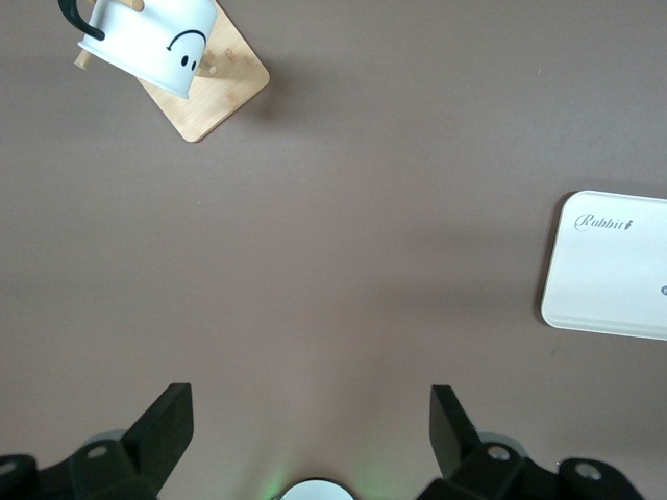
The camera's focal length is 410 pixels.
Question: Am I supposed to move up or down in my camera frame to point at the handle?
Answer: up

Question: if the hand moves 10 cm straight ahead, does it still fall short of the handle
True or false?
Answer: true

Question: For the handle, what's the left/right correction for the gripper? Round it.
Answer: 18 cm left

